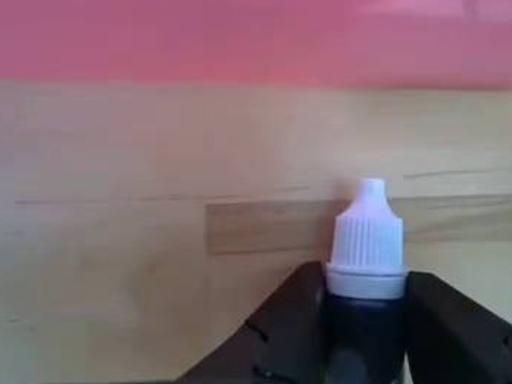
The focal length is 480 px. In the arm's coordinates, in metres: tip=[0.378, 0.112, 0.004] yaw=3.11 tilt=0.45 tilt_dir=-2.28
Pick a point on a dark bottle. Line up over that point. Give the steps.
Dark bottle: pixel (362, 333)
Where the gripper would land: (368, 287)
Error right in the picture ≈ -0.008 m
Error up in the picture ≈ -0.005 m
Picture right, in the arm's axes = (cos(yaw), sin(yaw)) = (cos(3.11), sin(3.11)) = (-1.000, 0.032)
Picture up, in the arm's axes = (-sin(yaw), cos(yaw)) = (-0.032, -1.000)
Move = error right × picture right + error up × picture up = -0.008 × (-1.000, 0.032) + (-0.005) × (-0.032, -1.000) = (0.008, 0.005) m
Target = tip + move = (0.378, 0.112) + (0.008, 0.005) = (0.386, 0.117) m
Distance to move = √(0.008² + 0.005²) = 0.009 m
Lined up to begin with (within 0.02 m)? 0.009 < 0.02, so yes
